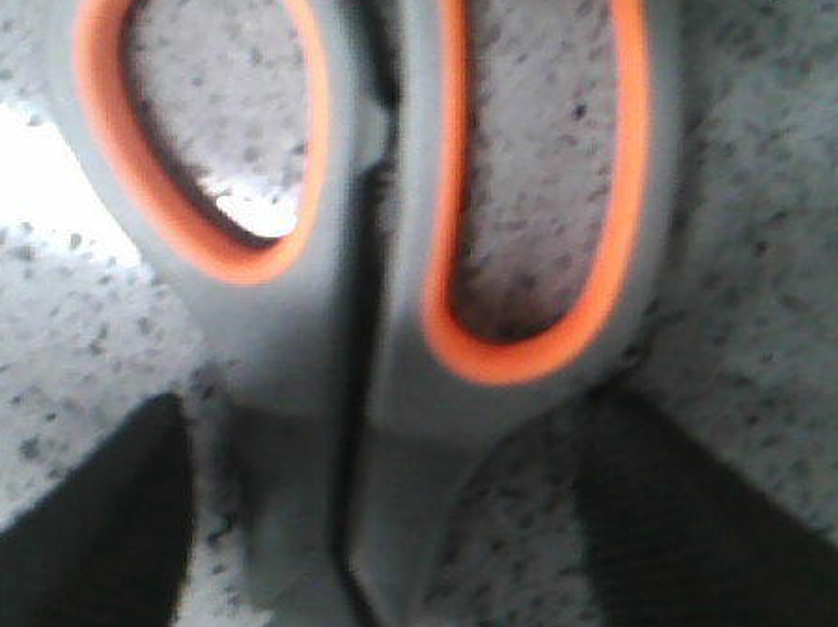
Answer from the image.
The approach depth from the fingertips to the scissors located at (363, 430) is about 0.6 centimeters.
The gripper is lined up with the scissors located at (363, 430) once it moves 0.5 centimeters to the left and 0.1 centimeters up.
